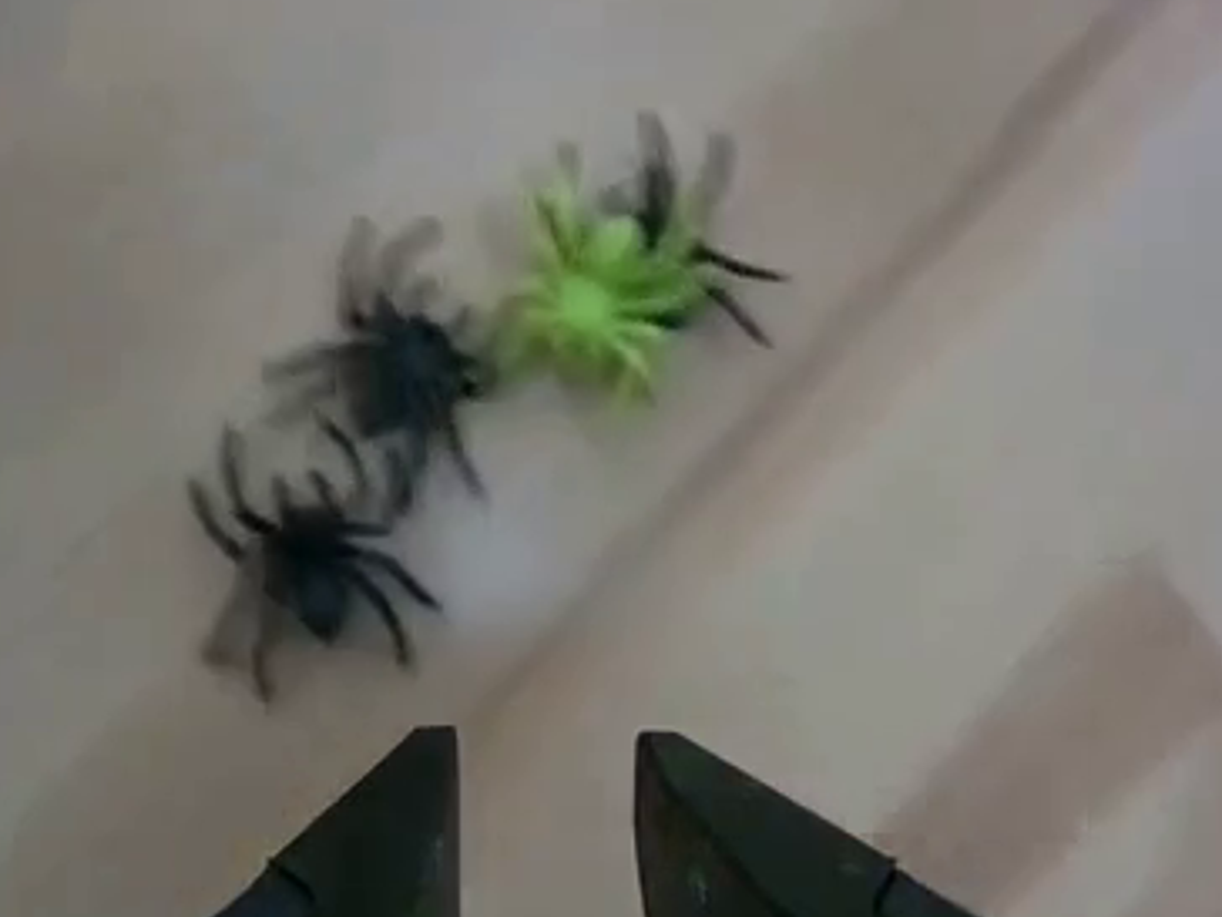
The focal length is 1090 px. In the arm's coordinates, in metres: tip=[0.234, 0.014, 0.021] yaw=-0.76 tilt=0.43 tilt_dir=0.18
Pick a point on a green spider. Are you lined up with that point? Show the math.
Green spider: pixel (612, 290)
Where the gripper would land: (472, 736)
Error right in the image: about 0.017 m
Error up in the image: about 0.056 m
Image right, in the arm's axes = (cos(yaw), sin(yaw)) = (cos(-0.76), sin(-0.76)) = (0.725, -0.689)
Image up, in the arm's axes = (-sin(yaw), cos(yaw)) = (0.689, 0.725)
Move = error right * image right + error up * image up = 0.017 * (0.725, -0.689) + 0.056 * (0.689, 0.725) = (0.051, 0.029) m
Goal = tip + move = (0.234, 0.014) + (0.051, 0.029) = (0.285, 0.043) m
Distance to move = sqrt(0.051^2 + 0.029^2) = 0.059 m
Lined up (within 0.02 m)? 0.059 >= 0.02, so no
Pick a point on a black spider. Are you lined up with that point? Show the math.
Black spider: pixel (313, 572)
Where the gripper would land: (472, 736)
Error right in the image: about -0.020 m
Error up in the image: about 0.021 m
Image right, in the arm's axes = (cos(yaw), sin(yaw)) = (cos(-0.76), sin(-0.76)) = (0.725, -0.689)
Image up, in the arm's axes = (-sin(yaw), cos(yaw)) = (0.689, 0.725)
Move = error right * image right + error up * image up = -0.020 * (0.725, -0.689) + 0.021 * (0.689, 0.725) = (0.000, 0.029) m
Goal = tip + move = (0.234, 0.014) + (0.000, 0.029) = (0.234, 0.043) m
Distance to move = sqrt(0.000^2 + 0.029^2) = 0.029 m
Lined up (within 0.02 m)? 0.029 >= 0.02, so no
